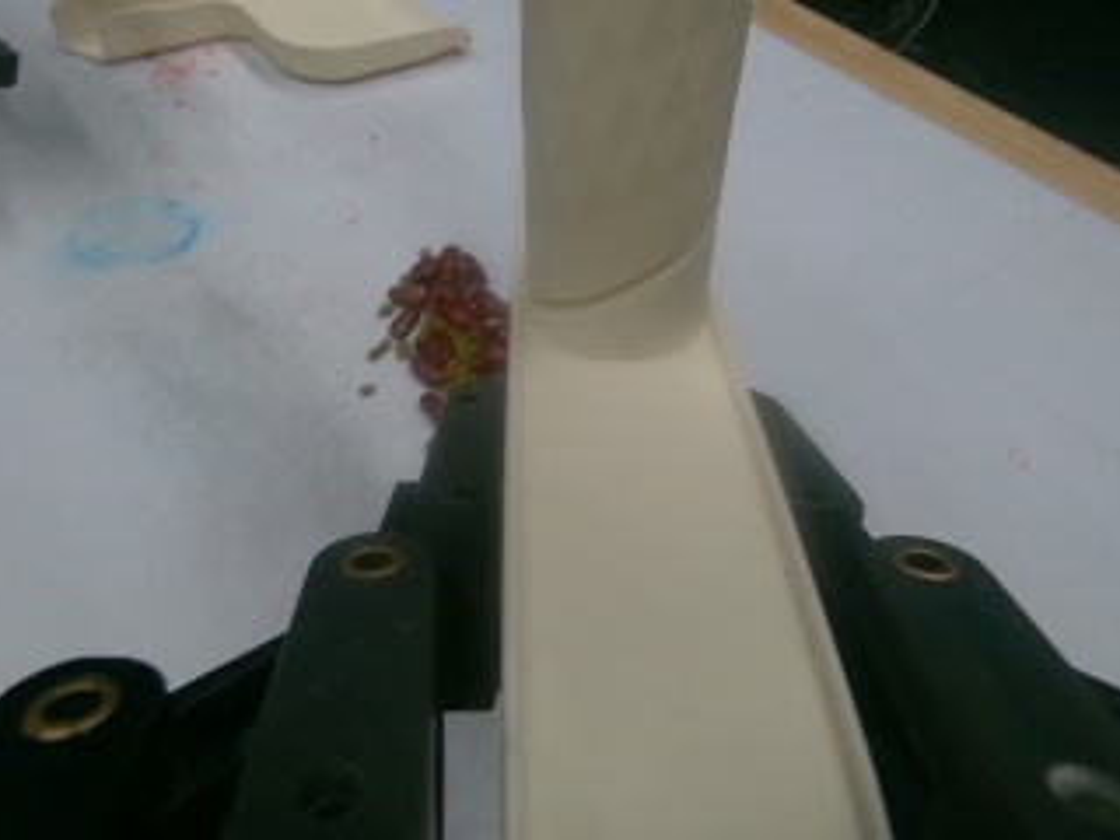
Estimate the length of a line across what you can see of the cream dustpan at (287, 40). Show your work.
Physical size: about 20.5 cm
Edges: (61, 40), (467, 40)
Size in pixels = 467 - 61 = 406 px
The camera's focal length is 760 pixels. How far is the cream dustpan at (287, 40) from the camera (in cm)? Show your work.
Depth = focal length * physical size / size in pixels = 760 * 20.5 / 406 = 38.4 cm
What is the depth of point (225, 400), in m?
0.26
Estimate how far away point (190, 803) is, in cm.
6.1
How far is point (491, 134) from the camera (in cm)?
37.5
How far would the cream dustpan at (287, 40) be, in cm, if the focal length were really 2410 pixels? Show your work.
Depth = focal length * physical size / size in pixels = 2410 * 20.5 / 406 = 121.7 cm
